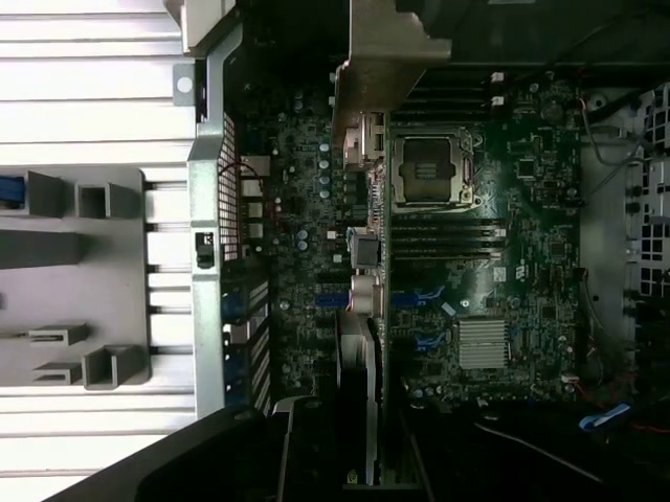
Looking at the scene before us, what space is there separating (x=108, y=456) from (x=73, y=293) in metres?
0.17

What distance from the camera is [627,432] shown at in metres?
0.33

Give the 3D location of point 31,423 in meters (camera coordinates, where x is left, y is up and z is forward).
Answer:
(0.298, -0.165, 0.402)

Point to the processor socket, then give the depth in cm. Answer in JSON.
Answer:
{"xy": [429, 166], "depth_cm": 37.1}

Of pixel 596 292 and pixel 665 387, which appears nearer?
pixel 665 387

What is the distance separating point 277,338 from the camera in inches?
14.96

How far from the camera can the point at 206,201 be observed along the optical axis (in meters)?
0.23

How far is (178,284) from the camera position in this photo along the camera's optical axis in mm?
396

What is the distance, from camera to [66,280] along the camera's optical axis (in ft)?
1.28

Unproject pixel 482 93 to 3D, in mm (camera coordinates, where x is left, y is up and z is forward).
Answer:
(-133, 146, 367)

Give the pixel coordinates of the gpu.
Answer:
[369,313]

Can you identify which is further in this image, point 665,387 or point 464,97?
point 464,97

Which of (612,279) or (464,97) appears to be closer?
(464,97)

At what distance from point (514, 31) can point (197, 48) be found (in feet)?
0.76

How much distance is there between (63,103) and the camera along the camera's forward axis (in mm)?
389

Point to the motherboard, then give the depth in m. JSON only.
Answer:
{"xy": [525, 261], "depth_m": 0.378}

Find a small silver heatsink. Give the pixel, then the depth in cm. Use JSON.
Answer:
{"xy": [481, 343], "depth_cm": 37.6}

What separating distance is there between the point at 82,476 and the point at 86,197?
0.28 metres

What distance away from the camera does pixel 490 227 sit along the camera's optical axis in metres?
0.38

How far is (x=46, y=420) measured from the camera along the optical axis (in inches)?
15.81

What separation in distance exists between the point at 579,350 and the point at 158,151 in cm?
43.9
